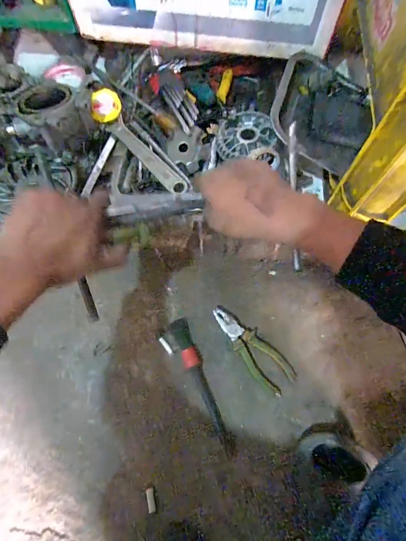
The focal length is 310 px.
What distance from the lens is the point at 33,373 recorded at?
513 mm

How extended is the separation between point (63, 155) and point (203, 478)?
527 millimetres

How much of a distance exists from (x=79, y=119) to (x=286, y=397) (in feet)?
1.738

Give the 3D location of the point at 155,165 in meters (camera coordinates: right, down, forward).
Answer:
(-0.070, -0.154, 0.459)

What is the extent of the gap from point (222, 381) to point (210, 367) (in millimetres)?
30

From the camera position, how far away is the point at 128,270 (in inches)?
21.94

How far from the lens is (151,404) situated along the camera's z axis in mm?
508

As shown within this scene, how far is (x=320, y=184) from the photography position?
49.7 centimetres

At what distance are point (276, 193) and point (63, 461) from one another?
49.2 cm

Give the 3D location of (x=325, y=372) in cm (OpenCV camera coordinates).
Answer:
(20.5, 17.0, 51.9)

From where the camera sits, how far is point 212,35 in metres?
0.477

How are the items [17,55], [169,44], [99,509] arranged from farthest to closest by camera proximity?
[17,55] > [169,44] > [99,509]

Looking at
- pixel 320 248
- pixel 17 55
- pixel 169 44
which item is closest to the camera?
pixel 320 248

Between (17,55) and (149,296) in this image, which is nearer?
(149,296)

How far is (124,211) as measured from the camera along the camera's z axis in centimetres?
37.2

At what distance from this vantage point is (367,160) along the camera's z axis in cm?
36.9

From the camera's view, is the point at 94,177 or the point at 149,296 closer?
the point at 94,177

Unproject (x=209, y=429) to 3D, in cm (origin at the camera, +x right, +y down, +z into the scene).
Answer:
(1.1, 25.2, 49.4)

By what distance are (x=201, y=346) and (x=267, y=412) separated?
0.476 ft

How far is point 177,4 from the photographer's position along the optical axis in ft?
1.471

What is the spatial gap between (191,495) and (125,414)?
153 mm

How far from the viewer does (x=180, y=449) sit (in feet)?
1.585

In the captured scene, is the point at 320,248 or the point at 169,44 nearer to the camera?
the point at 320,248
